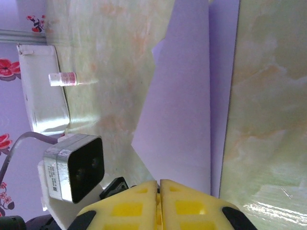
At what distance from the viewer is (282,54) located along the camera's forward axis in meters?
0.09

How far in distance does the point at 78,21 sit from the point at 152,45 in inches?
9.60

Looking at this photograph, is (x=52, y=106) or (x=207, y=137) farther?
(x=52, y=106)

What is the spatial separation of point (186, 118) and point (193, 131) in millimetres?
12

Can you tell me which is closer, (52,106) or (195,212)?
(195,212)

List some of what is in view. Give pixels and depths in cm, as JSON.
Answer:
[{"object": "paper", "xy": [187, 119], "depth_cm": 14.8}]

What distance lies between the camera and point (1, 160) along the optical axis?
2.023ft

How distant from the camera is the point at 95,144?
0.16 m

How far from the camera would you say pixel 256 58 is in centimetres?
9.9

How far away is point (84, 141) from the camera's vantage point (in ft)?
0.49

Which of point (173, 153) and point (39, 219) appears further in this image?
point (39, 219)

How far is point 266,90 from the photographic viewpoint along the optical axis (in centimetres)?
9.7

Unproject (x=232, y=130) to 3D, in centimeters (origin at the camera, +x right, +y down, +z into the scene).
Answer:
(4.9, 1.0, 11.8)

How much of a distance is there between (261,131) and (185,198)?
61mm

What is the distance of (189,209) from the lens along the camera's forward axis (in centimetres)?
7.1

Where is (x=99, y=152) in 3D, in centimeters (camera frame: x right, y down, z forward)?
(-4.9, 3.3, 16.3)

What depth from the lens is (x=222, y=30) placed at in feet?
0.37

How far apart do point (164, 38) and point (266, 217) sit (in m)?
0.14
